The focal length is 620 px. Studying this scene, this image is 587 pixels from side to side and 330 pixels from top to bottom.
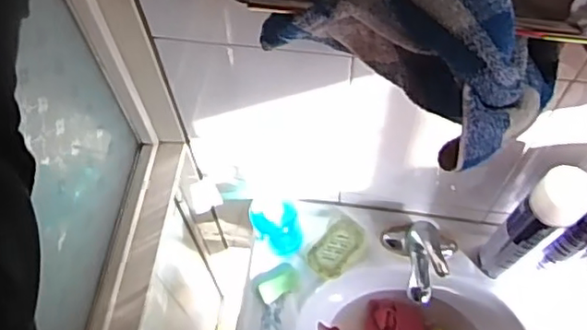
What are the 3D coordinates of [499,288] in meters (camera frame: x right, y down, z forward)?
(0.331, 0.196, 1.034)

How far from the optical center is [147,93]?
0.82 meters

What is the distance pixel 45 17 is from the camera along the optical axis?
1.990 ft

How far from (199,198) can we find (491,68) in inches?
32.22

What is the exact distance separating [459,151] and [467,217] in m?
0.61

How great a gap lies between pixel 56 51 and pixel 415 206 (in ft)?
2.16

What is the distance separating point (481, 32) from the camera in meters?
0.42

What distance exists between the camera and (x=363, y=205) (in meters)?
1.11

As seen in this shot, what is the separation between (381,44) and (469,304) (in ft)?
2.30

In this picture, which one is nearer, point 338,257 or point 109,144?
point 109,144

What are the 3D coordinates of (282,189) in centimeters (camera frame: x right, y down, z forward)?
(-2.0, 4.0, 110.0)

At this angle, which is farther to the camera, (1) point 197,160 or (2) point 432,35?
(1) point 197,160

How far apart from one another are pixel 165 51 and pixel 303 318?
48.8 cm

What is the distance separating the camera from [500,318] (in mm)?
1043

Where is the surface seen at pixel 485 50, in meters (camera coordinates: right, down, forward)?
(0.132, -0.080, 0.426)

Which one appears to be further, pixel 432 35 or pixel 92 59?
pixel 92 59

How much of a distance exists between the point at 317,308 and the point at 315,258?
80mm

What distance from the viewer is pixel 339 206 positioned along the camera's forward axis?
1.12 m

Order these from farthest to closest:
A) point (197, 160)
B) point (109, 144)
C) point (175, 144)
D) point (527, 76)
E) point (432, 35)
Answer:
1. point (197, 160)
2. point (175, 144)
3. point (109, 144)
4. point (527, 76)
5. point (432, 35)

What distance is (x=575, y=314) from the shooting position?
40.59 inches

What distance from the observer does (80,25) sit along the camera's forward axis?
26.54 inches

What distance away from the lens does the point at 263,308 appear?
105.8cm

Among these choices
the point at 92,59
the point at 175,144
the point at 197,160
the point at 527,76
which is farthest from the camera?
the point at 197,160
